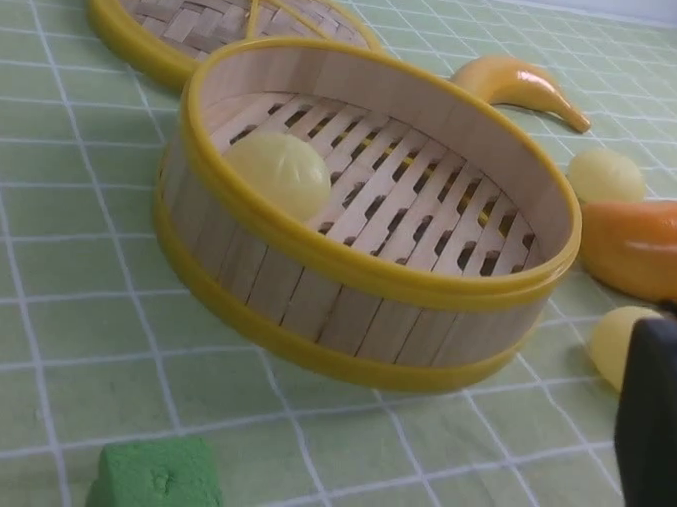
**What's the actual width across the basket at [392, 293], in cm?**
I'd say 19.2 cm.

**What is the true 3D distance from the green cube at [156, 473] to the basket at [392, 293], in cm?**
Roughly 12.9 cm.

